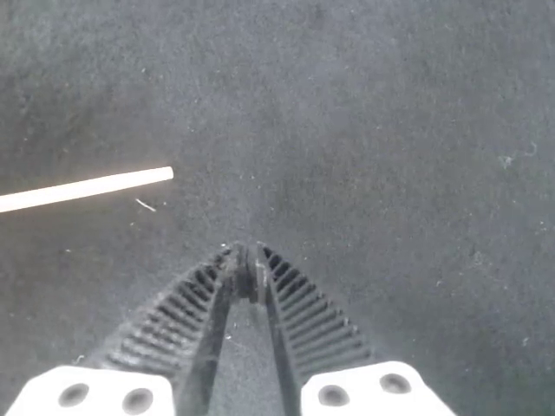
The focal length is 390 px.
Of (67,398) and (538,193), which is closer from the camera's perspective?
(67,398)

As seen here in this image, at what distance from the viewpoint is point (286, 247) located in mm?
148

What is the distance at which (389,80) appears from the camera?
146mm

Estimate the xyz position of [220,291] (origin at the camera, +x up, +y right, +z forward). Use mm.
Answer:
(-25, -14, 108)

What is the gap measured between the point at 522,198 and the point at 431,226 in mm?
34

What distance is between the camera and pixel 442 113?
14.5 cm

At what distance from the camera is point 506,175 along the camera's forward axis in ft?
0.476

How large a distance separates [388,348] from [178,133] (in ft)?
0.371

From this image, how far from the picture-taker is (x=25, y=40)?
150mm

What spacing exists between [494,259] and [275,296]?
3.63 inches

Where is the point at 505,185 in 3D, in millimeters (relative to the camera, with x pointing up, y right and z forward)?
(6, 85, 145)

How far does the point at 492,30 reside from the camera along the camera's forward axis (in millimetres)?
144

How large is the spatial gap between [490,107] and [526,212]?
0.041 metres

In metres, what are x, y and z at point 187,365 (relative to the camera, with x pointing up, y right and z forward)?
(-0.034, -0.018, 0.083)

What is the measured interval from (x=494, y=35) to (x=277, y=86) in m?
0.081

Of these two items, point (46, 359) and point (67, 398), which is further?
point (46, 359)

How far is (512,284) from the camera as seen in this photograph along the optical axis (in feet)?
0.479

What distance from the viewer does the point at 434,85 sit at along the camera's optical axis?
14.5cm

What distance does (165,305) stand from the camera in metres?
0.100

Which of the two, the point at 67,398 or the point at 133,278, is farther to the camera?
the point at 133,278

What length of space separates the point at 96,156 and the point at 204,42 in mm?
59
